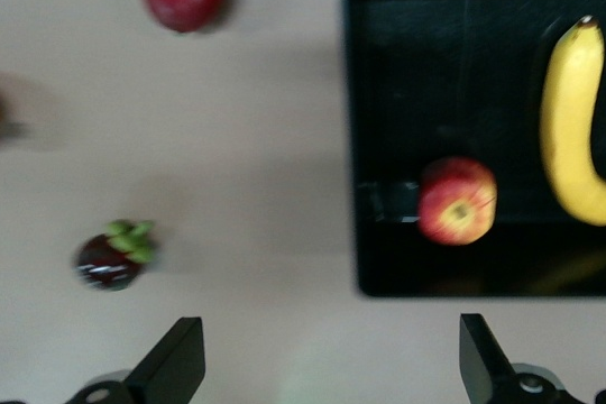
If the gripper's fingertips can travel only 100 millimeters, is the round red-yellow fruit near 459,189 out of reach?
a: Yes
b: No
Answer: a
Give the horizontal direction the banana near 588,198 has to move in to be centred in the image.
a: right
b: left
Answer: b
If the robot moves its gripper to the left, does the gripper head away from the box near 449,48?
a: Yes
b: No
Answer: a
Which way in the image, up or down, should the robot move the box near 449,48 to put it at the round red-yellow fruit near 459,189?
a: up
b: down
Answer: b
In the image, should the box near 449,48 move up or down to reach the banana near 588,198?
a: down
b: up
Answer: a
